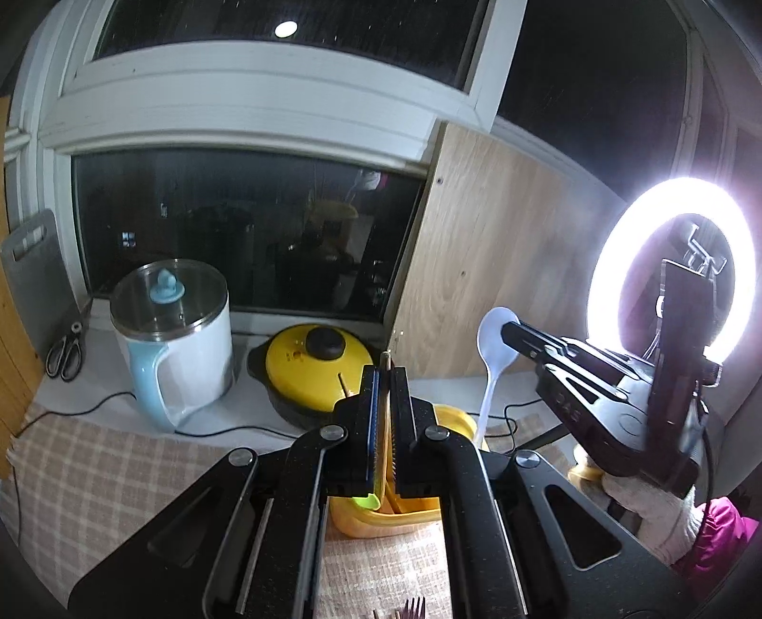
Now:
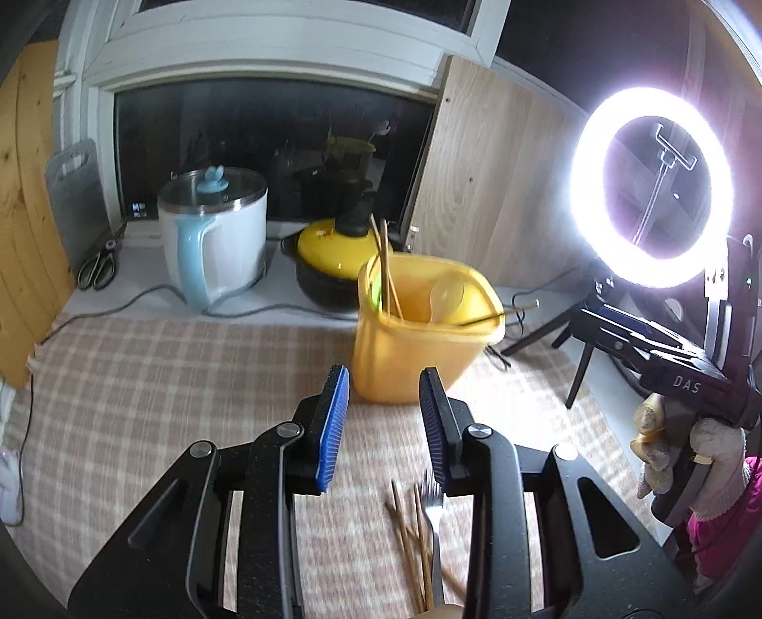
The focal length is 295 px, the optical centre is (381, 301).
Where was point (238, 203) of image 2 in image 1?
[196, 325]
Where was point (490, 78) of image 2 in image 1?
[490, 149]
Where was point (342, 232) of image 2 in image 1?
[313, 354]
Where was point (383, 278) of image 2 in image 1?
hidden
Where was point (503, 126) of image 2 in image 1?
[502, 208]
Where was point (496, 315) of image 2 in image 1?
hidden
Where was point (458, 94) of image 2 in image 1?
[452, 171]
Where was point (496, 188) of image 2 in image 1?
[492, 279]
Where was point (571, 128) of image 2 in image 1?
[576, 200]
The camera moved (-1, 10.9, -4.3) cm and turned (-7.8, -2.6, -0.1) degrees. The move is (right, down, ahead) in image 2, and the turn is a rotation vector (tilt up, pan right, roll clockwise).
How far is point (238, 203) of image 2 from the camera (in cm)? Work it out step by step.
Match in image 1: (196, 325)
Lens distortion: too large to triangulate
Depth: about 32.0 cm
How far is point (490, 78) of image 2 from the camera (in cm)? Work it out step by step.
Match in image 1: (490, 149)
Lens distortion: too large to triangulate
Depth: about 35.6 cm
